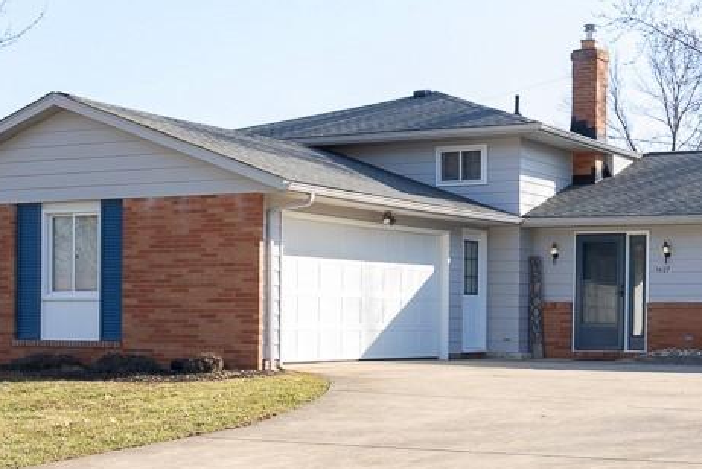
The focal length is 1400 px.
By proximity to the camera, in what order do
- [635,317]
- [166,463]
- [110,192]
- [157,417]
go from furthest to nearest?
[635,317] > [110,192] > [157,417] > [166,463]

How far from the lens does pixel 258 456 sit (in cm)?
1069

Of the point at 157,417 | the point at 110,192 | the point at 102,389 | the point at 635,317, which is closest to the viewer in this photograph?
the point at 157,417

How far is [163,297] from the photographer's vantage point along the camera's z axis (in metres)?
19.1

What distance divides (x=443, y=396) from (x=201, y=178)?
216 inches

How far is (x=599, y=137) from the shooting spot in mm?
26576

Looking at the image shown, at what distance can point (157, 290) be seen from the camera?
1915cm

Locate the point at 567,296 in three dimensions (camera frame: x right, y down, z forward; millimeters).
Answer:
(3698, 1056, 23813)

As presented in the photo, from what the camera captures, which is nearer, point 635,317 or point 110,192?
point 110,192

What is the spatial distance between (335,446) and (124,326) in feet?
29.0

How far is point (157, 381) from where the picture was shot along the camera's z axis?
16801mm

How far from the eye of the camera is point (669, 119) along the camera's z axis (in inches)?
1870

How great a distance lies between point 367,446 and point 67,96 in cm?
1003

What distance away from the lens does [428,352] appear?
22.4 metres

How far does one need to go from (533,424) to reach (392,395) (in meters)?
3.02

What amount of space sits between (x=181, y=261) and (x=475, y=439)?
833 centimetres

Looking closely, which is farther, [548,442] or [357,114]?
[357,114]

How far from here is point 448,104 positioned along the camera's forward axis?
26.2 metres

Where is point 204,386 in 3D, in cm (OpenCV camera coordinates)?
(-165, 172, 1606)

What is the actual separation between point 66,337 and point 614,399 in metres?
8.89

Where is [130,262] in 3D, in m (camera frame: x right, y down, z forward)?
(-2.99, 0.39, 19.40)

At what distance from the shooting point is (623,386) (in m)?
15.9

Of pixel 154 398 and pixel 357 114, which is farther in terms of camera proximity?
pixel 357 114
